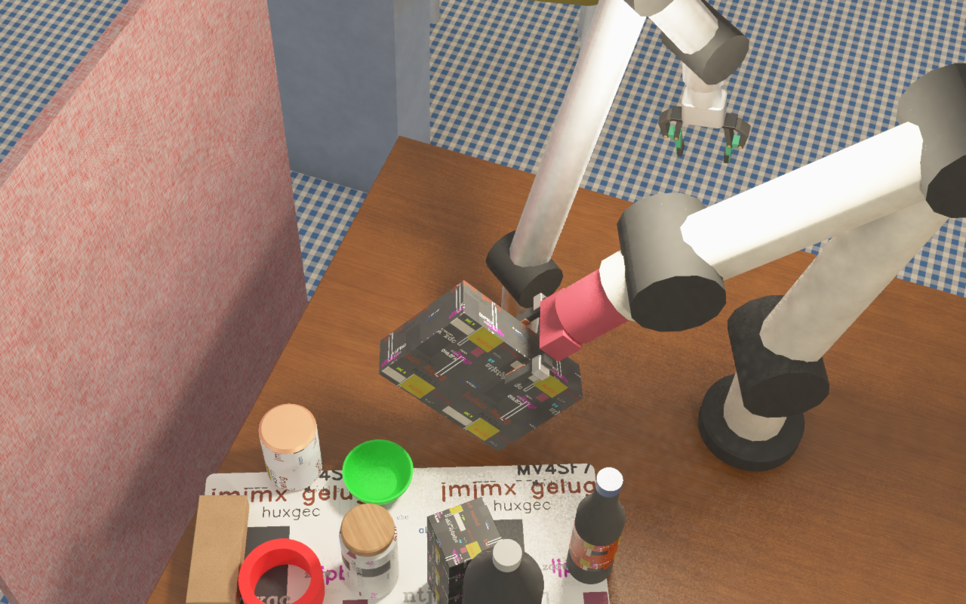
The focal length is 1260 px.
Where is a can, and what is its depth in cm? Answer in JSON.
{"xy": [290, 446], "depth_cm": 159.5}
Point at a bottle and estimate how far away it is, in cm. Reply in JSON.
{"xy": [597, 530], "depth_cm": 149.8}
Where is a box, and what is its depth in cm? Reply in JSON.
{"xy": [456, 546], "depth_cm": 143.8}
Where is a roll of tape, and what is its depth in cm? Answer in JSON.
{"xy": [279, 556], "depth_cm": 159.8}
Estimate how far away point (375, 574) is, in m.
1.529
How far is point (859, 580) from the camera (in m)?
1.633
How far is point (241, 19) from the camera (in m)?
1.873
